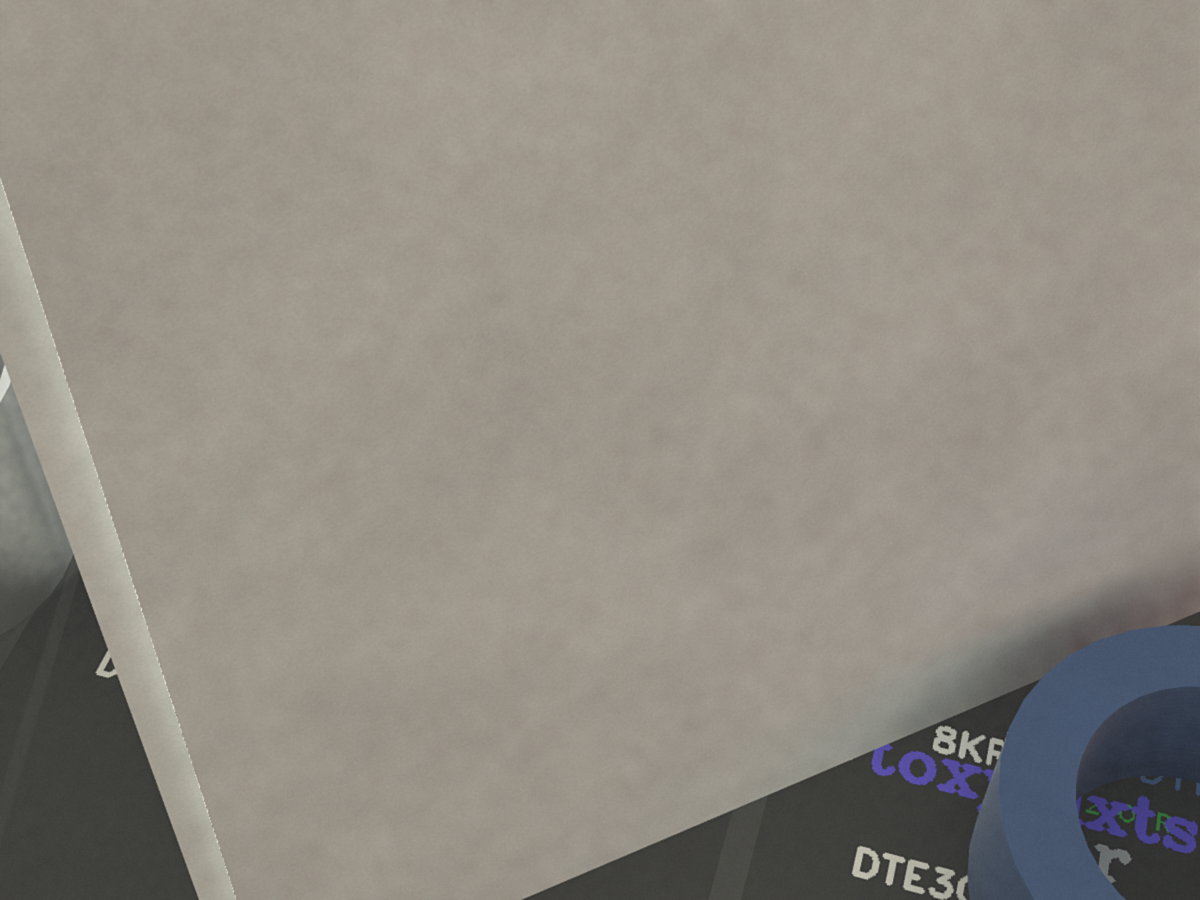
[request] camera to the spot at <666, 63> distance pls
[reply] Close to 29.1 centimeters.
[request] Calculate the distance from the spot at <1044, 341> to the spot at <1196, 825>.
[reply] Best guess: 18.2 centimeters.
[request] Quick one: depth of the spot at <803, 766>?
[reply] It's 51.1 centimeters away.
